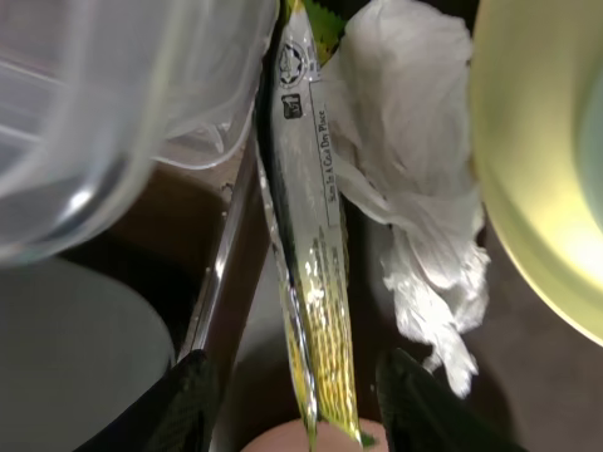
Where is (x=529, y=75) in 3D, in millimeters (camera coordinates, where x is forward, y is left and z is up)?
(120, -67, 44)

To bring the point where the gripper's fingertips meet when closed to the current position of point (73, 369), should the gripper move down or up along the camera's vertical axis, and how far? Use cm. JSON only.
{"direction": "down", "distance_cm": 2.6}

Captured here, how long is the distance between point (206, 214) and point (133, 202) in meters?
0.027

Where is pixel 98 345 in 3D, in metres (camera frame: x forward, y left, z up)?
(0.162, 0.082, -0.048)

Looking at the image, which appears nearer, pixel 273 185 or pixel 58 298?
pixel 273 185

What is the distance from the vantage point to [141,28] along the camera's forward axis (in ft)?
0.406

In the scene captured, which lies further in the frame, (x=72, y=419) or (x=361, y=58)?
(x=72, y=419)

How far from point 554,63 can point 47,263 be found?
7.32 inches

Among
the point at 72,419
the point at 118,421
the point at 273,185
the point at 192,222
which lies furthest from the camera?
the point at 72,419

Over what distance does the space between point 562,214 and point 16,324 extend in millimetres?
207

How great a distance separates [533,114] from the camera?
0.405ft

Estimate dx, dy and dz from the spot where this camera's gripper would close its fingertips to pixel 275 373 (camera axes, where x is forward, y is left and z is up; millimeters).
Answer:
(64, 7, -24)

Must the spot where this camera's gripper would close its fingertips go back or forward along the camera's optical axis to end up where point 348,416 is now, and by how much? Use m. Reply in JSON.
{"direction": "forward", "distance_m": 0.021}

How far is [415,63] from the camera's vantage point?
11.0 centimetres

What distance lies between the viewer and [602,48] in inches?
4.69

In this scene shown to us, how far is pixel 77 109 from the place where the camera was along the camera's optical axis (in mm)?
133

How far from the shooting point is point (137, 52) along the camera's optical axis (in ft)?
0.412

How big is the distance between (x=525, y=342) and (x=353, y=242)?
73 millimetres

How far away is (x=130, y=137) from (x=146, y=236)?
36mm

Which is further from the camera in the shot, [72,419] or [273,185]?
[72,419]

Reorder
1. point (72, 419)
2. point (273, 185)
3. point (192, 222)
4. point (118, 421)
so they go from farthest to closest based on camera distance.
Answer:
point (72, 419) → point (192, 222) → point (273, 185) → point (118, 421)

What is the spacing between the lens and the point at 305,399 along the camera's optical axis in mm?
117

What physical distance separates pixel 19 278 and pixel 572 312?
0.197 m

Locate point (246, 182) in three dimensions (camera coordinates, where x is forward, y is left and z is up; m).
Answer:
(0.140, 0.019, 0.015)

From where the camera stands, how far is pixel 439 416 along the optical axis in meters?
0.063

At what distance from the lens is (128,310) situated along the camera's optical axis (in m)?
0.156

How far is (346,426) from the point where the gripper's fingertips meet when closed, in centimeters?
3.5
